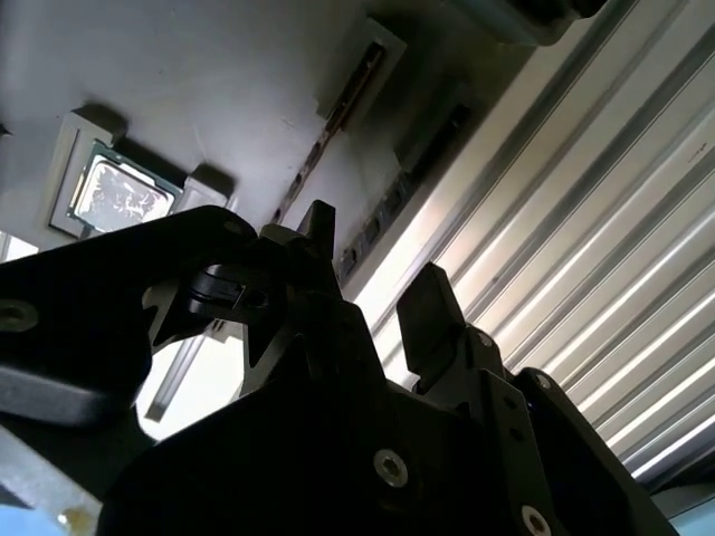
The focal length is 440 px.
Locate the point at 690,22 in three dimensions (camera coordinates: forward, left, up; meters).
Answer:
(0.167, -0.127, 0.093)

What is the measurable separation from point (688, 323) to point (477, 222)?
137 millimetres

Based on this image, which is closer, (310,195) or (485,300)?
(310,195)

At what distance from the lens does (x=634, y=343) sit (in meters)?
0.242

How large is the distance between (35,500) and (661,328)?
275mm

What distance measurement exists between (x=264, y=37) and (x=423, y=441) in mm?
148

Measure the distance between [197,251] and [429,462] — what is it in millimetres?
63

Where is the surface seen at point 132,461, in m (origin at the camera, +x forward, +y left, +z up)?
(0.063, 0.032, -0.028)

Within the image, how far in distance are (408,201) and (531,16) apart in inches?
2.81

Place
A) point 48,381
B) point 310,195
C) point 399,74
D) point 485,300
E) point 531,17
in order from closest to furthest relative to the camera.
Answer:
point 48,381 < point 531,17 < point 399,74 < point 310,195 < point 485,300

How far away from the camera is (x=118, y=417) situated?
0.067 metres

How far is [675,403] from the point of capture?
26.6 centimetres

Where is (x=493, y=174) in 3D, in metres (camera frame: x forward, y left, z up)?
(0.194, -0.060, 0.041)

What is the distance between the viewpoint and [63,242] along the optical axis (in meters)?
0.188

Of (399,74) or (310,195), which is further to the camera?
(310,195)

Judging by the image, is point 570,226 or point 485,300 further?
point 485,300

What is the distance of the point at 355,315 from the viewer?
95 mm

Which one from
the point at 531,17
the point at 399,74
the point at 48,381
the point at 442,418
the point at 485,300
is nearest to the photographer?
the point at 48,381

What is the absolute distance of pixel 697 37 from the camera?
169mm

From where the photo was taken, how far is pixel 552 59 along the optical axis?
0.172 m

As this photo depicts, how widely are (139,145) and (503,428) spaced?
0.170 meters

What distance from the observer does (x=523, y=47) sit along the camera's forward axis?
16.8 cm

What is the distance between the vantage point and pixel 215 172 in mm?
184
